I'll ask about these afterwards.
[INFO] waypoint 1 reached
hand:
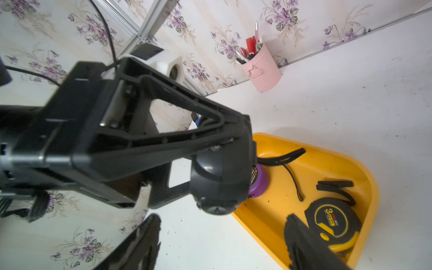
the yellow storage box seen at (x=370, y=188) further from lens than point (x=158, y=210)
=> nope
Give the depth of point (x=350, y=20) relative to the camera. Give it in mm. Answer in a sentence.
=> Point (x=350, y=20) has a depth from the camera of 384 mm.
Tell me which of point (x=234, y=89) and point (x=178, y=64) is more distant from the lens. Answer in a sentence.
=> Between point (x=234, y=89) and point (x=178, y=64), the greater distance from the camera belongs to point (x=234, y=89).
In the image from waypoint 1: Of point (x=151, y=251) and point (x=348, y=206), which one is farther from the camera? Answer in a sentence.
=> Depth comparison of point (x=348, y=206) and point (x=151, y=251): the farther is point (x=348, y=206).
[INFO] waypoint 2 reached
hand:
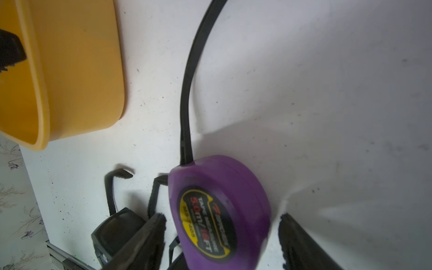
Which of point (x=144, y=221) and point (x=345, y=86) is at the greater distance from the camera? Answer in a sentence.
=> As for point (x=144, y=221) and point (x=345, y=86), the farther away is point (x=144, y=221).
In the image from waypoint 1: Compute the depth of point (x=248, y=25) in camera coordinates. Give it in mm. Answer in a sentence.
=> Point (x=248, y=25) has a depth from the camera of 496 mm.
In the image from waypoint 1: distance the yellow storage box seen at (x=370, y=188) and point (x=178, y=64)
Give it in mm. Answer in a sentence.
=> Going straight from the yellow storage box seen at (x=370, y=188) to point (x=178, y=64) covers 260 mm.
